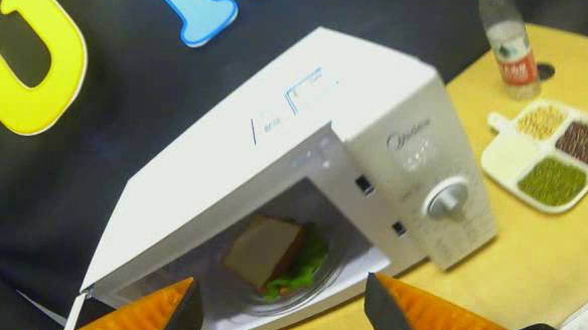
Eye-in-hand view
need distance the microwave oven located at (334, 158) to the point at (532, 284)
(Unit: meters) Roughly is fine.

0.26 m.

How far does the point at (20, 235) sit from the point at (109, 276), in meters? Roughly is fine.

0.49 m.

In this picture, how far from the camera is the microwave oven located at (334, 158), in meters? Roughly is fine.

0.23 m.

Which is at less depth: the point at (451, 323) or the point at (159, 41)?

The point at (451, 323).

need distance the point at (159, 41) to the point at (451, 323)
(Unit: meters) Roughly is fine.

0.55 m.

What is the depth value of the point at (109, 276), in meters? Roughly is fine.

0.27 m.

